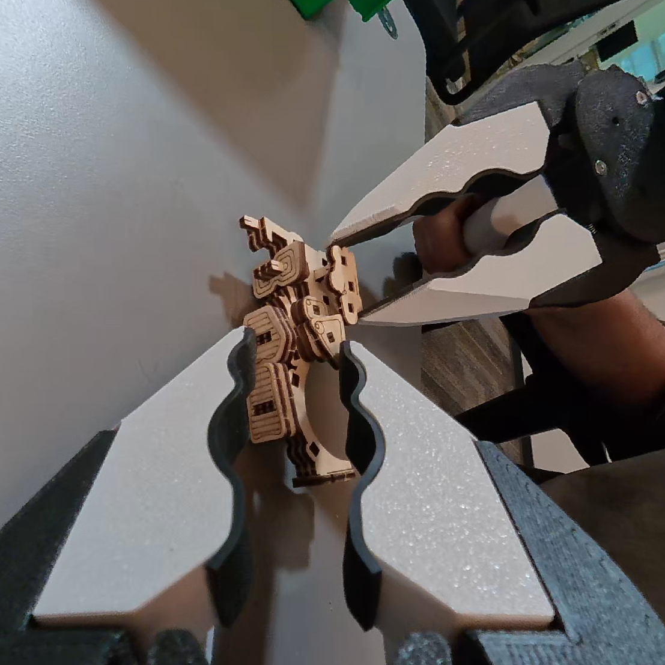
the surface at 362,527 distance from the surface at 498,20 (cm): 174.2
farther one between the surface at 140,378 and the surface at 498,20: surface at 498,20
real distance the surface at 551,46 to the surface at 388,528 (cm): 409.8
the surface at 112,299 depth value (cm): 12.9
further back: the surface at 551,46 or the surface at 388,528: surface at 551,46
foreground pick, the surface at 362,527 vs the surface at 627,230: surface at 362,527
Euclidean the surface at 112,299–the surface at 627,230 (cm): 19.2
